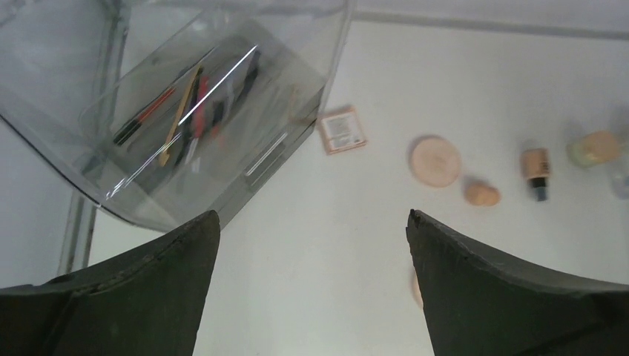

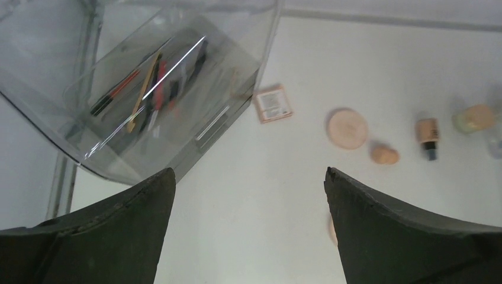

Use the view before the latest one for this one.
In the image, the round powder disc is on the right.
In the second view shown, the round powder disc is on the right.
